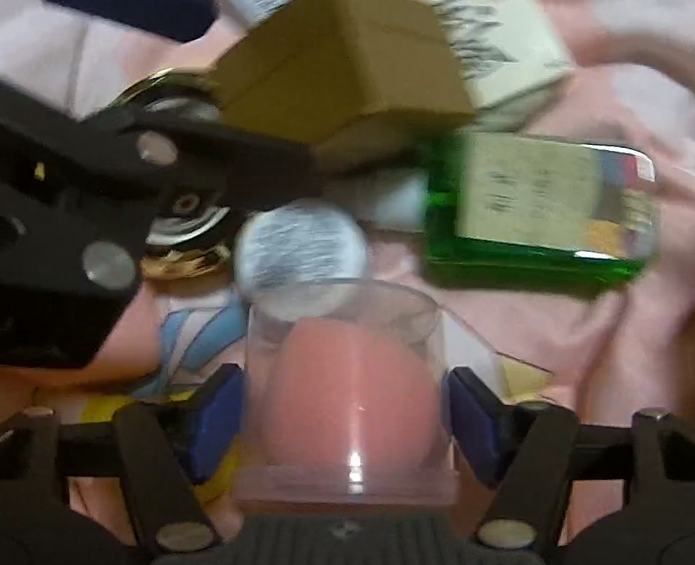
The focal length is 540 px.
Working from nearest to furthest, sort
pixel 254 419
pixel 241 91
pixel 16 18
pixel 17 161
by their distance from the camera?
pixel 17 161, pixel 254 419, pixel 241 91, pixel 16 18

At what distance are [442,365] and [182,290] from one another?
107 mm

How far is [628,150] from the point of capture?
0.17 meters

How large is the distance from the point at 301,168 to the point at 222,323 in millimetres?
87

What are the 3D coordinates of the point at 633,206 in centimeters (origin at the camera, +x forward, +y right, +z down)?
(16.3, 9.4, -2.4)

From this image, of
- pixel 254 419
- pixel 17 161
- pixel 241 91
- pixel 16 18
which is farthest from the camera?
pixel 16 18

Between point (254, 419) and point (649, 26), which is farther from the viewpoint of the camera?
point (649, 26)

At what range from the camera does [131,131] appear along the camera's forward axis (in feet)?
0.27

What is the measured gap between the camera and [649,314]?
0.523 ft

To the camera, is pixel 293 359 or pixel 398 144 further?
pixel 398 144

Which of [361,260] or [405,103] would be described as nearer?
[405,103]

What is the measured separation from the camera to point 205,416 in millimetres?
101

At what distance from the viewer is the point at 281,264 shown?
17.1 cm

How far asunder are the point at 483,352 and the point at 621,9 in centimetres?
14.6

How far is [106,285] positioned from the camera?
0.200 ft

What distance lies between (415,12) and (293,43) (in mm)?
43

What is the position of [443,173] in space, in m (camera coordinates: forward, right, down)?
(0.179, 0.032, -0.036)

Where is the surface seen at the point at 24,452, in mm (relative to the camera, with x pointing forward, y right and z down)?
(74, -51, 28)

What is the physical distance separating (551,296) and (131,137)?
143 mm

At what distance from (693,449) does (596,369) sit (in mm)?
97

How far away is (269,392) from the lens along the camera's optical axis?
12.1cm

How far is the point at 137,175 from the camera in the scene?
76 mm

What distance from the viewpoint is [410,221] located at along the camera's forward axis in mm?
183
